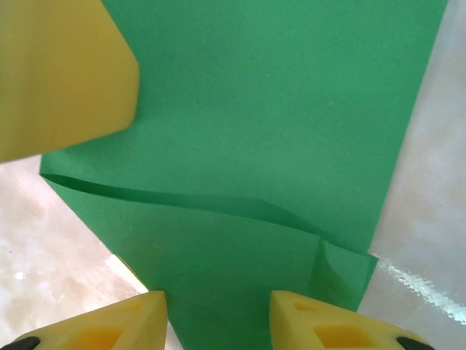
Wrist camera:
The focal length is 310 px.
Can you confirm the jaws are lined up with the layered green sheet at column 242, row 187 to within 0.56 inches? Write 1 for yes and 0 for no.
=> 0
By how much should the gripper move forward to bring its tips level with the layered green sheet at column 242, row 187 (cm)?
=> 2.4 centimetres
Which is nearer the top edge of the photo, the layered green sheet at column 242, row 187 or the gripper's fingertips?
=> the layered green sheet at column 242, row 187
